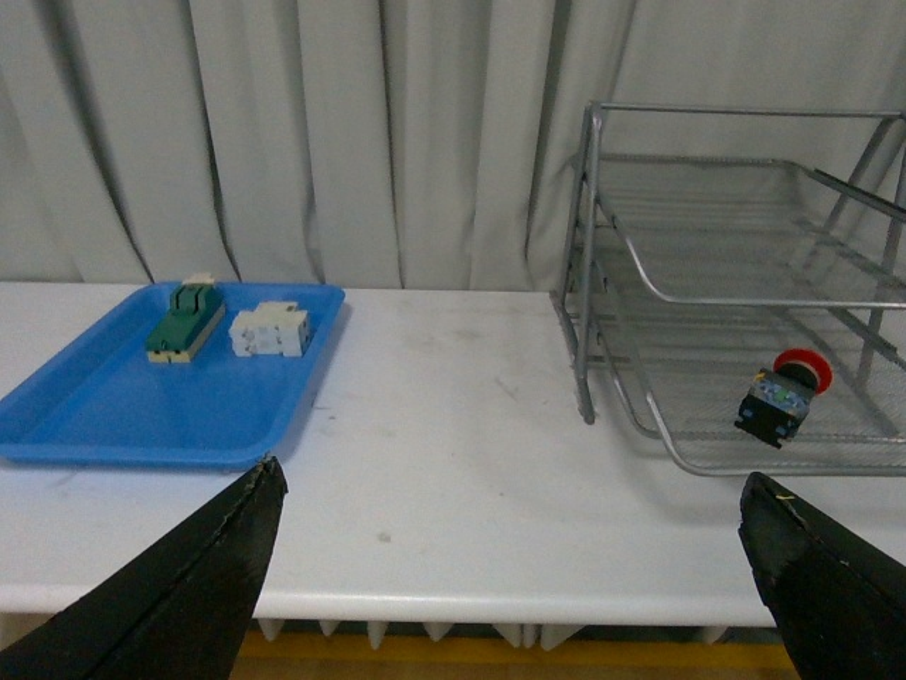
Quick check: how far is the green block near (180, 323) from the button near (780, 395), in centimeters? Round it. 59 centimeters
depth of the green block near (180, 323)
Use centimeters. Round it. 63 centimeters
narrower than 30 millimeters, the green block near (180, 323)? No
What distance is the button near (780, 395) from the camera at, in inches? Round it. 15 inches
